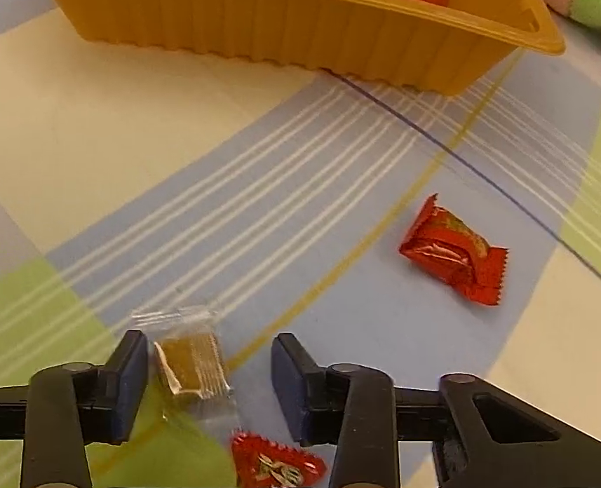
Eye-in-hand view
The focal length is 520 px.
### How far is the point at (373, 328) from where the picture was taken, in cm?
19.1

### Quick one: the point at (271, 32) or the point at (24, 258), which is farther out from the camera?
point at (271, 32)

### Is the point at (314, 263) or the point at (96, 62) the nearer one?
point at (314, 263)

### what depth is the point at (379, 184) at
(in cm)
23.1

